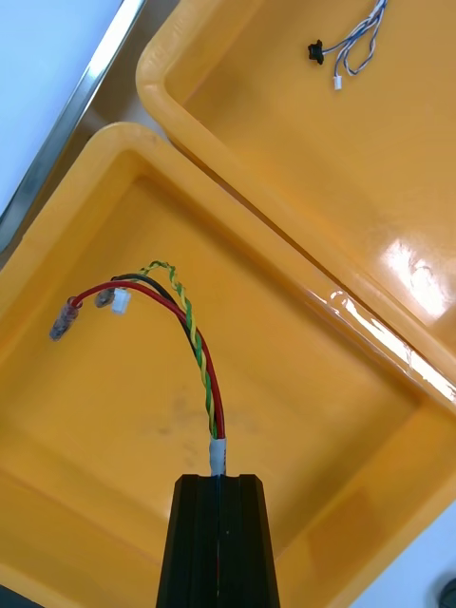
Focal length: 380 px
Seen from the camera, point (247, 408) lies at a depth of 31.6 centimetres.
From the viewpoint of this photo, point (82, 583) is 28.2 centimetres away.
The z-distance from the camera to point (133, 376) is 30.3 centimetres.
